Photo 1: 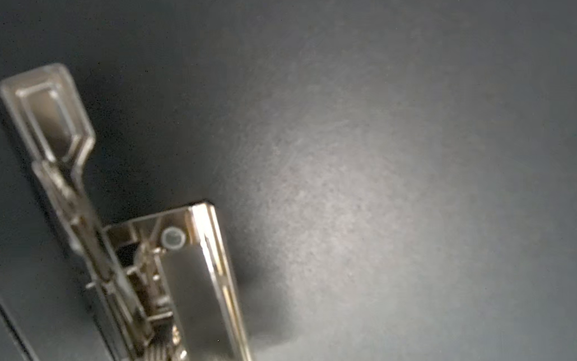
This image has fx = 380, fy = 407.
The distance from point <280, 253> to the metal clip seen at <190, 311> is 26 mm.
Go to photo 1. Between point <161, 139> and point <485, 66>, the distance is 75 mm.
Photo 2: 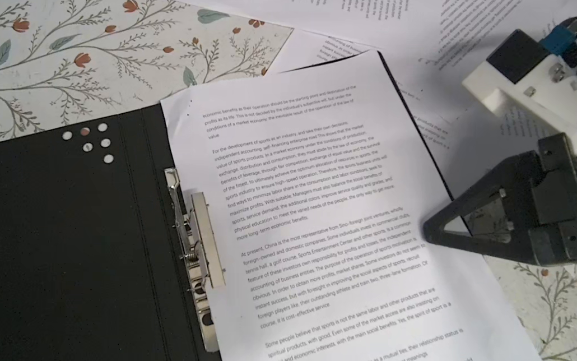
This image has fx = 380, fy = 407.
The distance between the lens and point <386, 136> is 350 mm.
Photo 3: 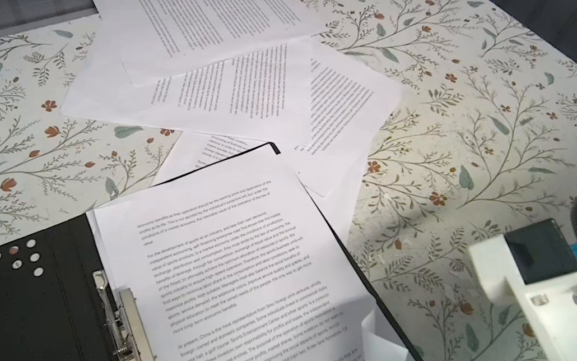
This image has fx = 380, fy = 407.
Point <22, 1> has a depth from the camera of 505 mm.
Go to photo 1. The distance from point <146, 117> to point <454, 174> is 77 mm.
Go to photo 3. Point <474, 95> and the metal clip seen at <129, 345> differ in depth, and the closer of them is the metal clip seen at <129, 345>.
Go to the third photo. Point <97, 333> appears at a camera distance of 292 mm.
